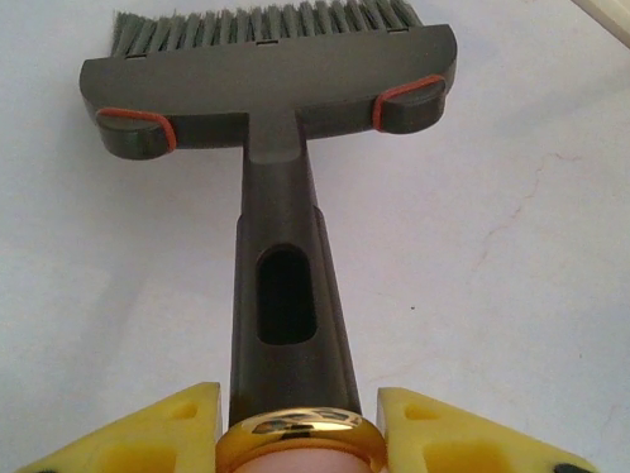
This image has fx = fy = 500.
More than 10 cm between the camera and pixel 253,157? yes
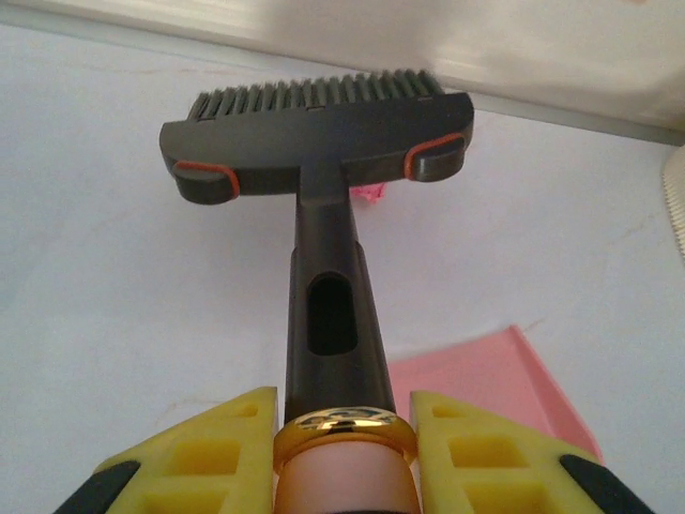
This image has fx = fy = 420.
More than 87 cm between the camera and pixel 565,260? no
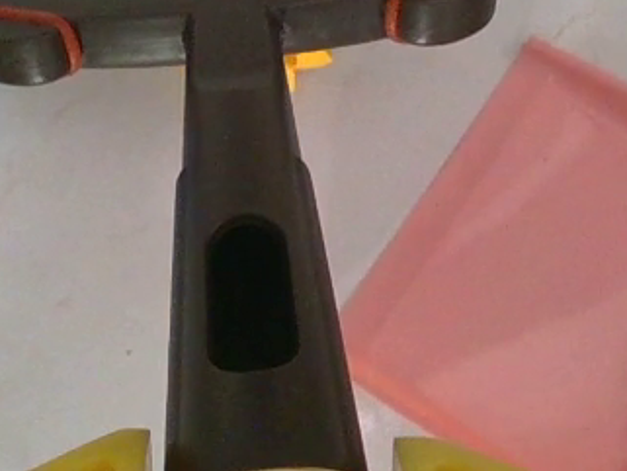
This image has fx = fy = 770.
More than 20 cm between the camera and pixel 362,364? yes
